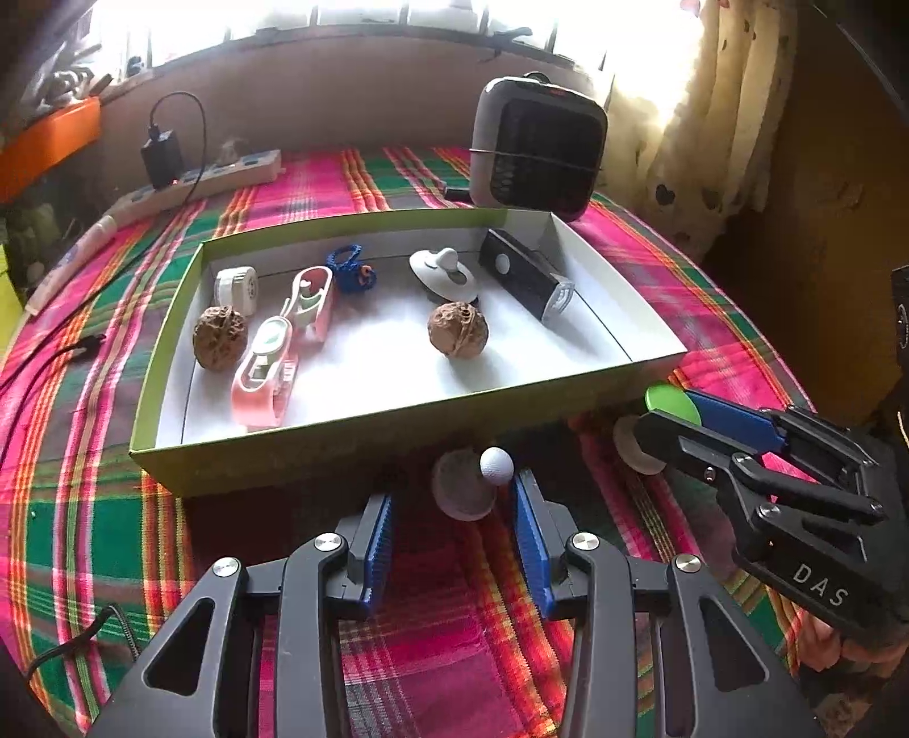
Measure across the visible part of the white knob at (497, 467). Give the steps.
Real size ≈ 1.2 cm
Edge pixels: (492, 446), (501, 485)
Apparent size = √((501 - 492)² + (485 - 446)²) = 40 px
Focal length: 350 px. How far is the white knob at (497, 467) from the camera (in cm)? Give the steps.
Distance = focal length × real size / apparent size = 350 × 1.2 / 40 = 10.5 cm
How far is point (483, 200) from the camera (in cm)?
27.4
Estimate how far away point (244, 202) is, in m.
0.273
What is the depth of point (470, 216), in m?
0.214
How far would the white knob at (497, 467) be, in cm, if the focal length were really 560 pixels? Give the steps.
Distance = focal length × real size / apparent size = 560 × 1.2 / 40 = 16.8 cm
